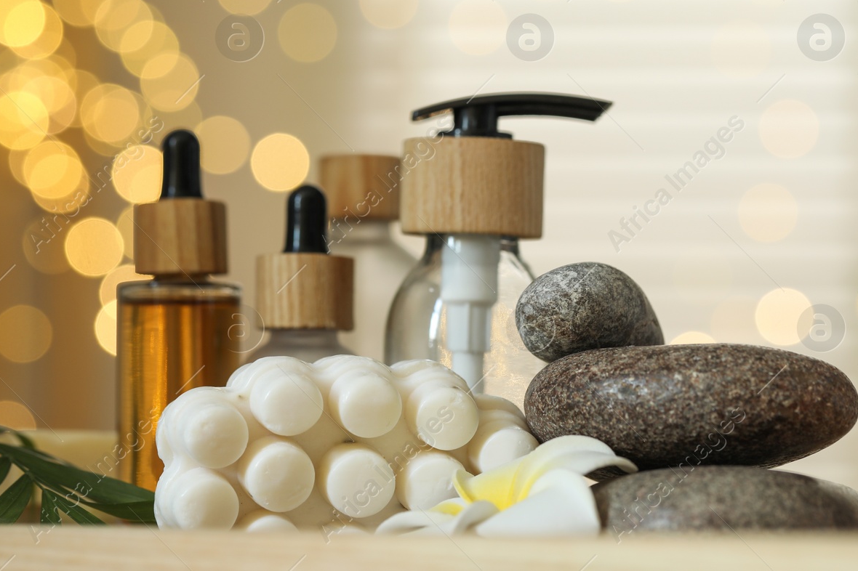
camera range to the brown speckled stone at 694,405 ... 31.1 centimetres
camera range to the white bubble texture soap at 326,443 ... 32.9 centimetres
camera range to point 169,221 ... 45.2 centimetres
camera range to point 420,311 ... 43.5 centimetres
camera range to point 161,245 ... 45.0 centimetres
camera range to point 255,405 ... 32.2 centimetres
